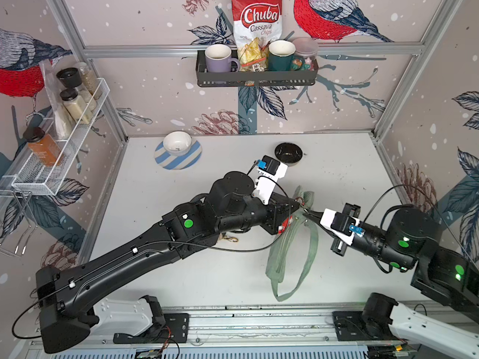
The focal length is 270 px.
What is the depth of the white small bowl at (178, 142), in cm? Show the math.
Edges: (163, 142), (192, 142)
Physical size ≈ 12.2 cm
Apparent size = 192 - 163 = 29 px
Distance from the camera = focal length * physical size / apparent size = 270 * 12.2 / 29 = 113.6 cm
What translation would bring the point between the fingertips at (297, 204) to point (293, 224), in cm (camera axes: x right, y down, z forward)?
-0.2, 5.2, 2.8
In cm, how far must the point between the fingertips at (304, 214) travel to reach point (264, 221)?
9.9
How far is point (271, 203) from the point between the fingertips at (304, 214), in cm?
10.5
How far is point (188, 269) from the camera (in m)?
0.858
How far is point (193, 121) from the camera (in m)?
1.227
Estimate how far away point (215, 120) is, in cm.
123.1
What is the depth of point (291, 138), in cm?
122.1
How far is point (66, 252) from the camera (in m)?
0.880
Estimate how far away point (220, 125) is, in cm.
124.2
